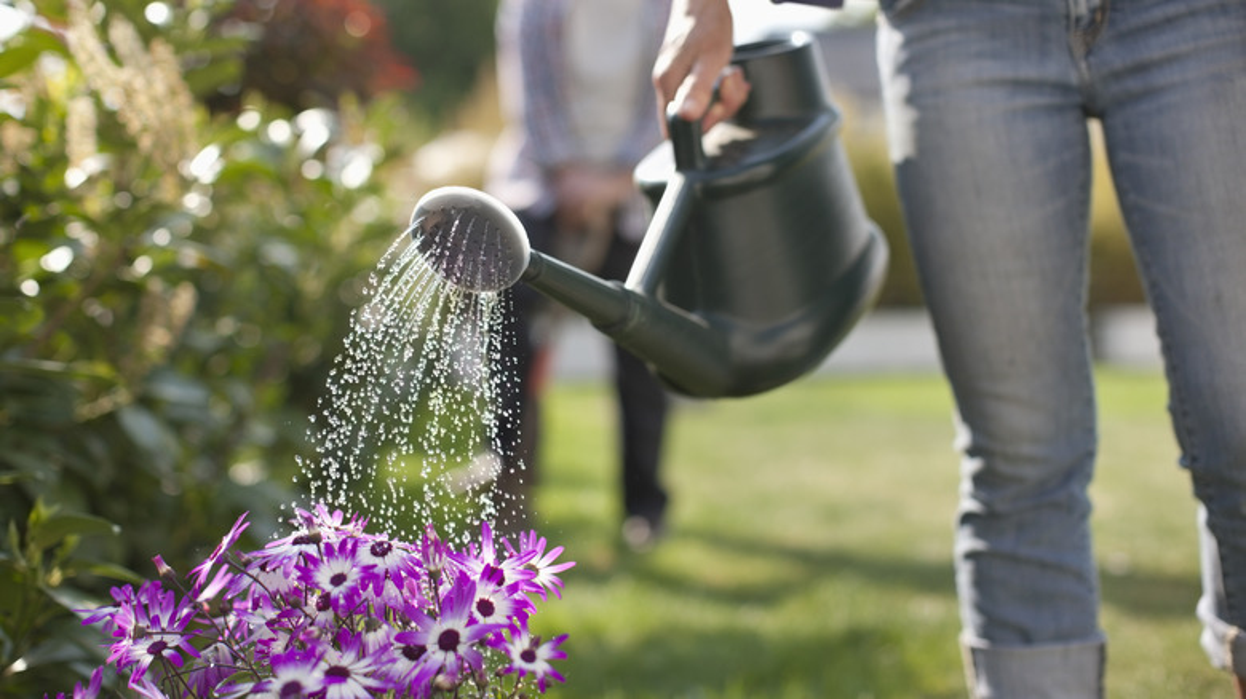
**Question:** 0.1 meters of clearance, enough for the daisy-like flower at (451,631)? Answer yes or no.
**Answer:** yes

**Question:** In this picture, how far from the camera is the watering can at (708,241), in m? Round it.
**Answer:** It's 2.3 meters away.

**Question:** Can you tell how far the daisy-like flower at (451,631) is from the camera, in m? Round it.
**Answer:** I'd say 1.7 meters.

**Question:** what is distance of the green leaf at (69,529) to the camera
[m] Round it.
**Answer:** 2.1 meters or so.

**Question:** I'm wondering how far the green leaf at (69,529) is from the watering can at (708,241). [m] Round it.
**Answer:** Looks like 0.8 meters.

